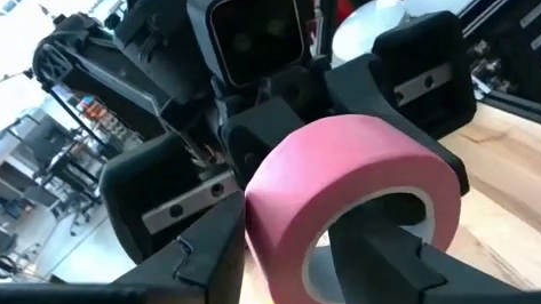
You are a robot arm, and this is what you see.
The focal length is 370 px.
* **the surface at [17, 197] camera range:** 4777 mm.
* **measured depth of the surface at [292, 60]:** 193 mm.
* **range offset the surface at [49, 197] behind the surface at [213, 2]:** 4864 mm.
